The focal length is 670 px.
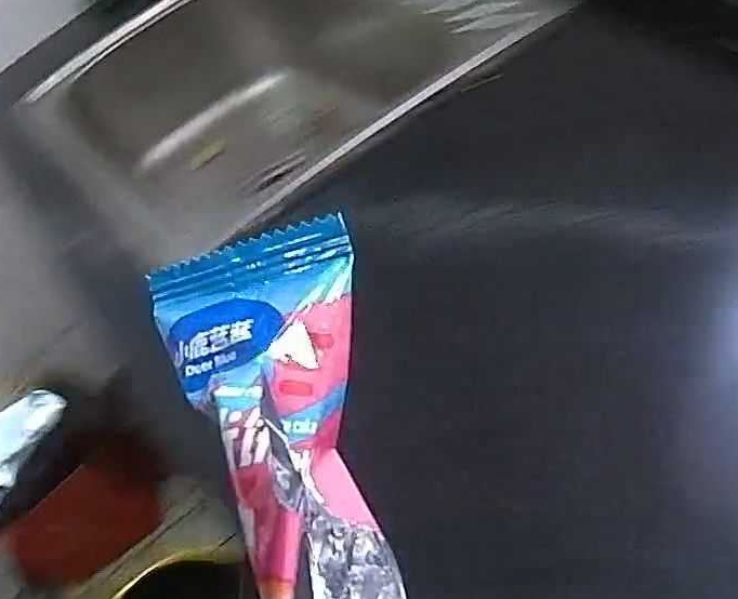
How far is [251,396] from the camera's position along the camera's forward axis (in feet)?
0.410

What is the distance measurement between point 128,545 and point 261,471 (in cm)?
119.3

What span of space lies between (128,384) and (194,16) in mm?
568

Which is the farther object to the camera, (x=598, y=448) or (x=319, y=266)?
(x=598, y=448)

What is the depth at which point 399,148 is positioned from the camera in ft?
1.450

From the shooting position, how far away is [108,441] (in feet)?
3.555

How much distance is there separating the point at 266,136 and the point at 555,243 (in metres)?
0.543

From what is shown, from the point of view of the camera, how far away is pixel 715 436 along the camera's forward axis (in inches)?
10.57

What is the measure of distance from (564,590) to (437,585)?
2.12 inches

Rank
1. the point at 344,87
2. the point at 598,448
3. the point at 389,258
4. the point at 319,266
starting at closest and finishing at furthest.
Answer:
1. the point at 319,266
2. the point at 598,448
3. the point at 389,258
4. the point at 344,87

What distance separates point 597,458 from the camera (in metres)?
0.277

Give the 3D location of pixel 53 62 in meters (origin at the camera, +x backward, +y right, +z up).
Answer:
(-0.779, -0.404, 0.336)

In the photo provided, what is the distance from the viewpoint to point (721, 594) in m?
0.226

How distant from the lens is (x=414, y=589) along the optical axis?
0.849 ft

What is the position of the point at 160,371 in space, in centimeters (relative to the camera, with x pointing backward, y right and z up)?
(-37.2, -12.1, -4.1)

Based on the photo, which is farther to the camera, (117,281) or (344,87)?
(344,87)

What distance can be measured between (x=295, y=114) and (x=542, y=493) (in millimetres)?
650

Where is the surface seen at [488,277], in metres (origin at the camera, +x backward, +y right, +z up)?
(-0.354, 0.064, 0.013)

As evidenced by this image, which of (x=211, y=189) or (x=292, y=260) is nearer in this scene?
(x=292, y=260)

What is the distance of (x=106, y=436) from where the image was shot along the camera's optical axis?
1089 mm

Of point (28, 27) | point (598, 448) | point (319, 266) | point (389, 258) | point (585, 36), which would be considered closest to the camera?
point (319, 266)

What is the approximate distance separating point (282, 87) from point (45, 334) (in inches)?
25.71

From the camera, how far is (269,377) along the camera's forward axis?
12.7 centimetres
